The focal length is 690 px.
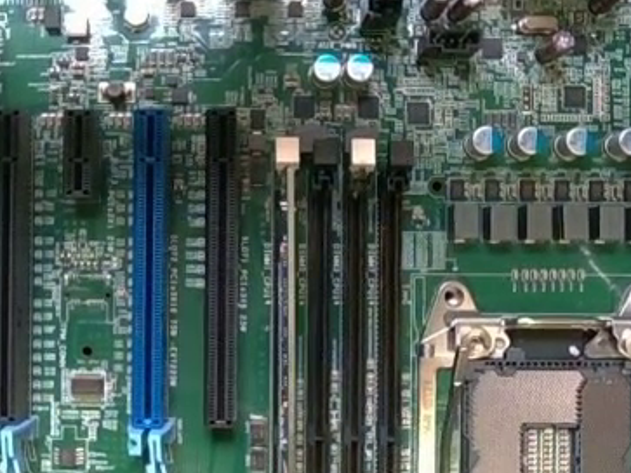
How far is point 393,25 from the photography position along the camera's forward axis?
206 mm

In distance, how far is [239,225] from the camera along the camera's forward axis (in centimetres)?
20.1

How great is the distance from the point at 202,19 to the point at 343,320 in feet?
0.323

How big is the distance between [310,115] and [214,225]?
4.4cm

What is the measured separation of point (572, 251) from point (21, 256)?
16.1 centimetres

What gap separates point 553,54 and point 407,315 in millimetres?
86

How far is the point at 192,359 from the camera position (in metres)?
0.199

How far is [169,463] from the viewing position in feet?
0.642

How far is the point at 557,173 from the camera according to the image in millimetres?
211

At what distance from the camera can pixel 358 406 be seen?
0.201 meters

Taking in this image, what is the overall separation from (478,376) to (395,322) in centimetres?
2.9

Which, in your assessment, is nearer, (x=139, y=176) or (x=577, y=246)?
(x=139, y=176)

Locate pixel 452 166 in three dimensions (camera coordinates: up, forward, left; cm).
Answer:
(2.1, 20.8, -4.0)

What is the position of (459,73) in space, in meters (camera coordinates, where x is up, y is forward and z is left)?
(0.048, 0.210, -0.042)

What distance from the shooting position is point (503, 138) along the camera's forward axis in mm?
209

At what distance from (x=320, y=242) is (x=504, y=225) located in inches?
2.07

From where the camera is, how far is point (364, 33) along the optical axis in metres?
0.207

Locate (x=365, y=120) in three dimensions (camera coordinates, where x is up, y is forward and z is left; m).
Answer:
(0.034, 0.206, -0.014)

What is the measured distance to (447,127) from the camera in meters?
0.208
